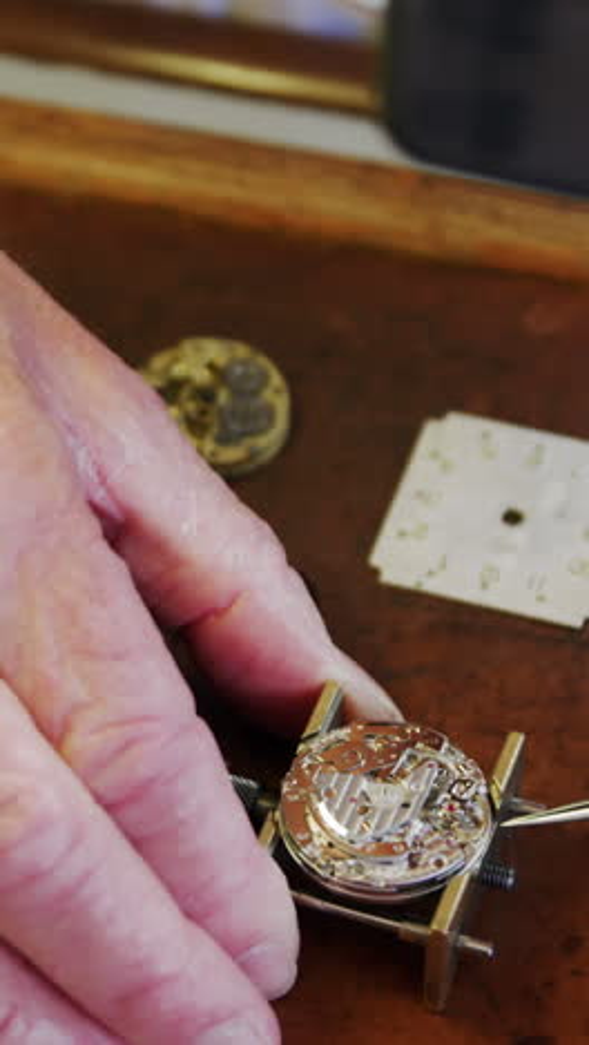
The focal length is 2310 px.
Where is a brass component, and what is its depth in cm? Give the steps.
Location: (224, 400)
Opposite edges: (166, 349), (277, 452)
Size in pixels = √((277 − 166)² + (452 − 349)²) = 151 px
Real size ≈ 2.6 cm
Depth = focal length × real size ÷ size in pixels = 2310 × 2.6 ÷ 151 = 39.8 cm
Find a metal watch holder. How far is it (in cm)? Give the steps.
Location: (411, 914)
Opposite edges: (235, 778), (494, 950)
Size in pixels = √((494 − 235)² + (950 − 778)²) = 311 px
Real size ≈ 4.2 cm
Depth = focal length × real size ÷ size in pixels = 2310 × 4.2 ÷ 311 = 31.2 cm
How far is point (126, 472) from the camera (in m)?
0.333
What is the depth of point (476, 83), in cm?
22.4
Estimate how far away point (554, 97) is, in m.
0.224
